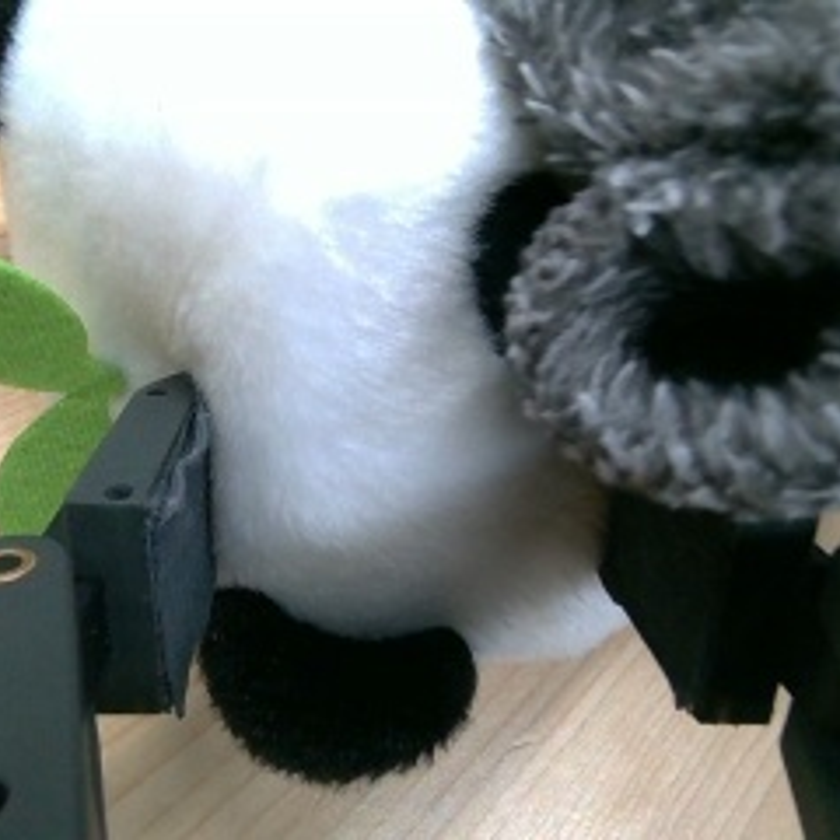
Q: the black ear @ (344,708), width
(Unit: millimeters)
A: 16 mm.
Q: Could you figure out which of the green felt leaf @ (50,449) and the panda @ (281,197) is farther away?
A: The green felt leaf.
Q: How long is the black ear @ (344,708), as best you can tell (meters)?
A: 0.030 m.
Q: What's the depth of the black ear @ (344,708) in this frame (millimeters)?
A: 82 mm.
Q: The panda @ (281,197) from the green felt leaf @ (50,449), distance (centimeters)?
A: 6.8 cm.
